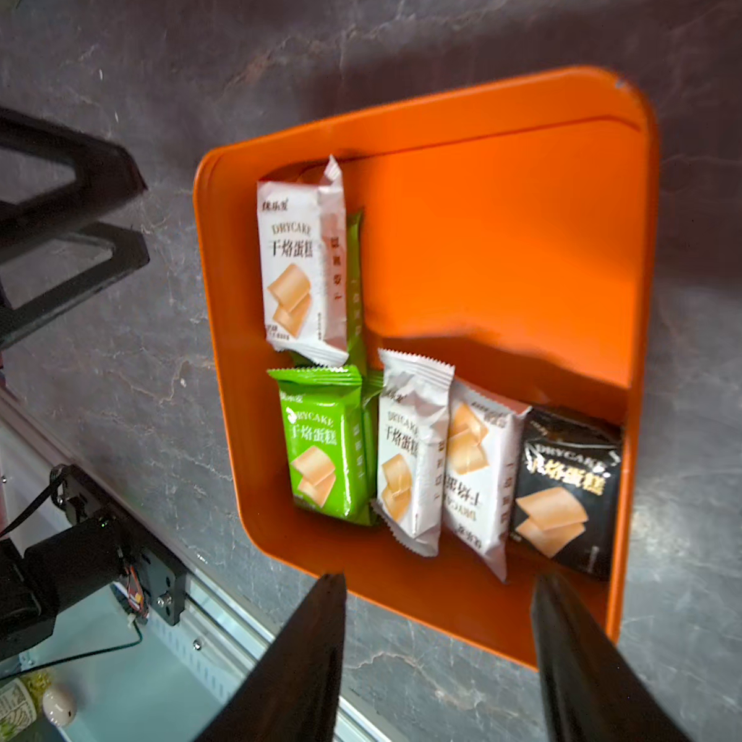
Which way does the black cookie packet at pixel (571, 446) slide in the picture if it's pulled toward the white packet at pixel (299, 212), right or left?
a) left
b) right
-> a) left
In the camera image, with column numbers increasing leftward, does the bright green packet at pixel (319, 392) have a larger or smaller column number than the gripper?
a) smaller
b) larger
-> b) larger
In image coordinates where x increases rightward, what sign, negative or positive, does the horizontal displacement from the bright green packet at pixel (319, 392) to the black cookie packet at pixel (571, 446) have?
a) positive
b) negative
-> a) positive
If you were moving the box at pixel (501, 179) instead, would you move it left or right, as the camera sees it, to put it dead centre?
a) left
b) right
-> a) left
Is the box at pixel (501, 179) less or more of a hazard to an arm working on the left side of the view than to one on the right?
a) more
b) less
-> b) less
